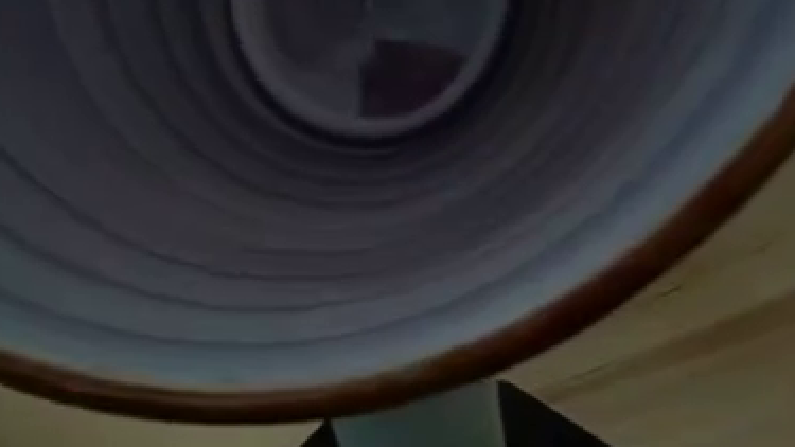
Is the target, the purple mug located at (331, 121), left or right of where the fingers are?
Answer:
left
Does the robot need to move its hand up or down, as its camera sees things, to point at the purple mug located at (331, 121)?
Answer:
up
